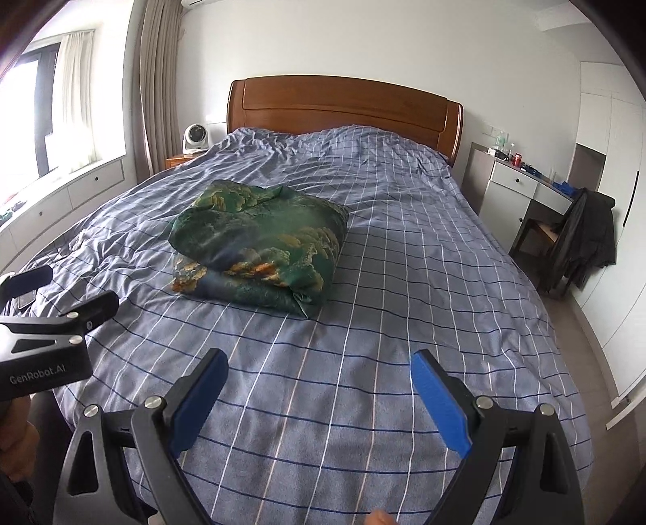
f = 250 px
i need the depth for the white desk near (521, 190)
[1] 49.5 inches [2] 106.5 inches
1

How far is the small fan near (193, 136) away from the white desk near (521, 190)?
[1] 197.9 inches [2] 109.7 inches [3] 357.2 inches
2

What's the depth of the small fan near (193, 136) in this frame?
[1] 73.2 inches [2] 184.8 inches [3] 116.3 inches [4] 46.1 inches
1

How far is the point at (274, 298) from me, looking through this camera?
[1] 27.0 inches [2] 14.1 inches [3] 51.5 inches
2

